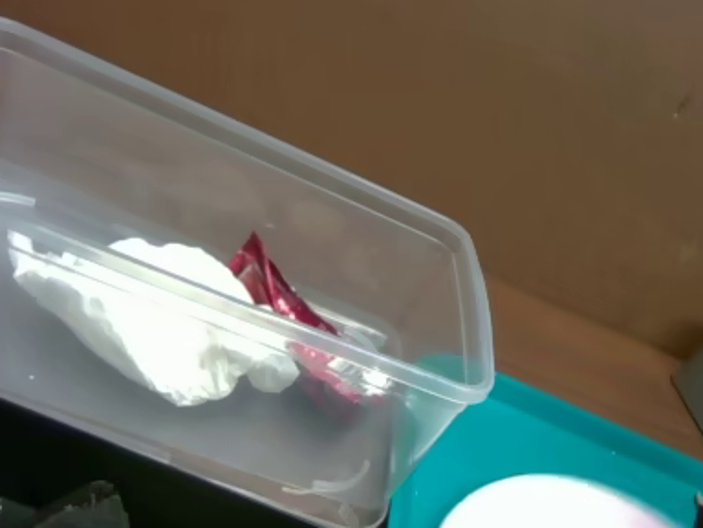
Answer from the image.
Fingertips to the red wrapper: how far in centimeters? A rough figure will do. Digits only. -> 15
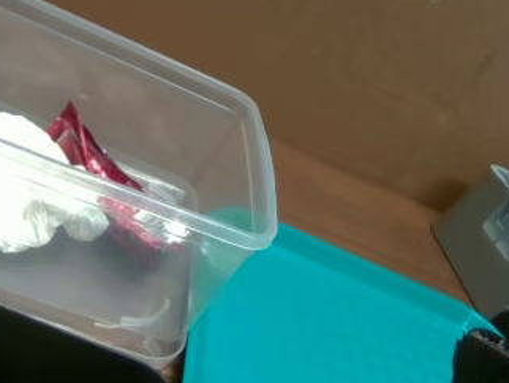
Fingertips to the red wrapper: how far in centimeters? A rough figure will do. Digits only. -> 16
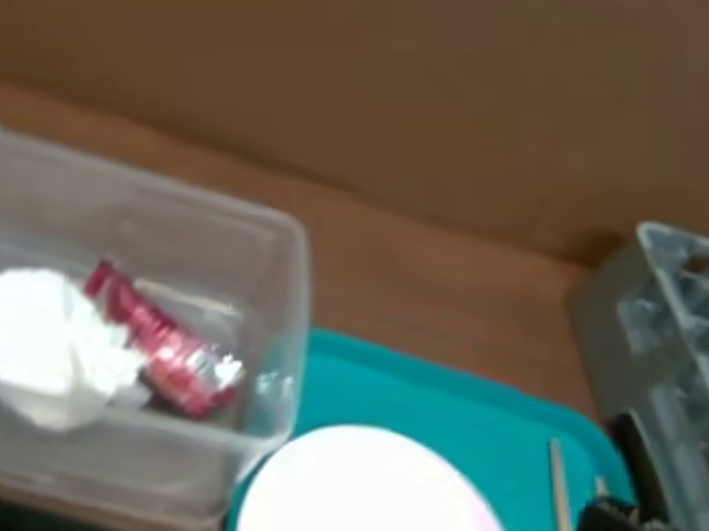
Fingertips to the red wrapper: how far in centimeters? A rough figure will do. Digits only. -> 36
